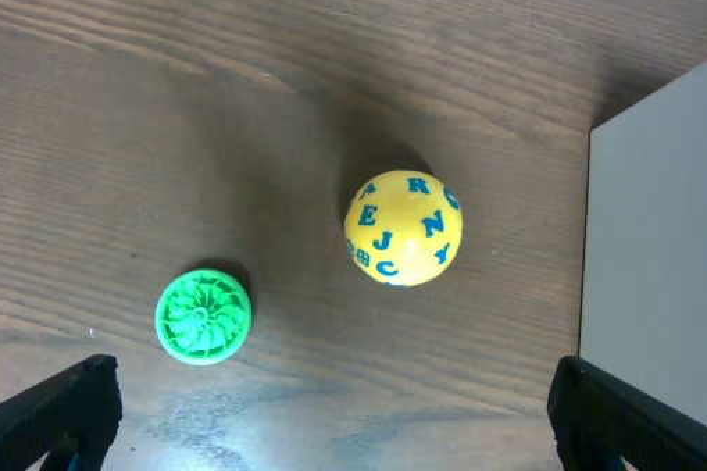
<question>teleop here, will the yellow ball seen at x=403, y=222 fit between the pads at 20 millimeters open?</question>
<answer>No</answer>
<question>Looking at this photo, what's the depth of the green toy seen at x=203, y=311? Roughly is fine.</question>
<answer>It's roughly 0.25 meters from the lens.</answer>
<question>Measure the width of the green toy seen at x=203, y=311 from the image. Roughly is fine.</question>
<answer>My estimate is 0.05 meters.</answer>
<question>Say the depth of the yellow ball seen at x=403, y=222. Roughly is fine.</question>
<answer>The yellow ball seen at x=403, y=222 sits about 0.23 meters away.</answer>
